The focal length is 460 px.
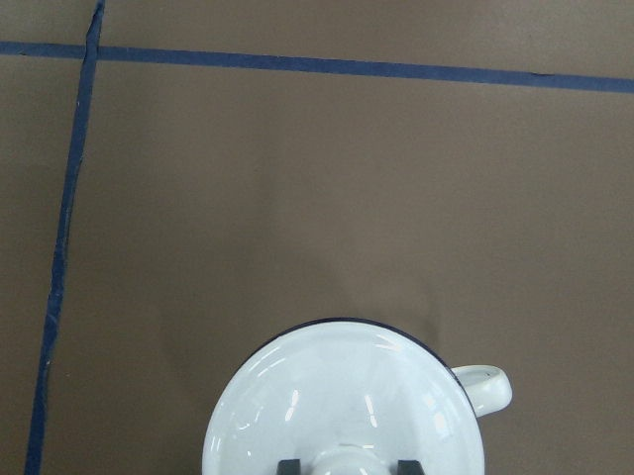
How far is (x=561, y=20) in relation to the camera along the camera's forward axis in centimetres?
30.6

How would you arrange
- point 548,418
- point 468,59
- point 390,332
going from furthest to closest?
point 468,59, point 548,418, point 390,332

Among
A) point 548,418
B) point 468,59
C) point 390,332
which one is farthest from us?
point 468,59

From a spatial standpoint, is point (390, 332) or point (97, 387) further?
point (97, 387)

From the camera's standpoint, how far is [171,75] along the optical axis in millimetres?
309

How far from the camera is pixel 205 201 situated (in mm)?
299

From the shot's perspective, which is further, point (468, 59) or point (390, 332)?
point (468, 59)

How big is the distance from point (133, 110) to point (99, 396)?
7.33 inches

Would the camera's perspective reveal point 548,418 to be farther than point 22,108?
No

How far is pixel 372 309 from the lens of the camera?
0.948 ft

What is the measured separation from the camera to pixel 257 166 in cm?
30.1

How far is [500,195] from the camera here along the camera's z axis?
295 mm

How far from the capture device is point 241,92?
1.004ft

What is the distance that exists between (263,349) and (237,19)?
0.23 meters

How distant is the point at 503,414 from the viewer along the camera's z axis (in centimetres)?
28.1

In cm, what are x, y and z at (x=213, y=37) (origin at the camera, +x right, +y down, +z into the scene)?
(-7.0, -13.7, 31.1)

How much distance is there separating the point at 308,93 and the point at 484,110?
4.57 inches

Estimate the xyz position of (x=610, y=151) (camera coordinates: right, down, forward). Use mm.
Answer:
(190, -57, 296)

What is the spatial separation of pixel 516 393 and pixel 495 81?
200 mm

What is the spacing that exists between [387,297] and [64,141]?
0.24 metres

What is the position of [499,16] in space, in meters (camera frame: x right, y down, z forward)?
(0.122, -0.150, 0.307)

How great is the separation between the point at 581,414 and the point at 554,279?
83 mm

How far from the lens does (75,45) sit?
12.31 inches
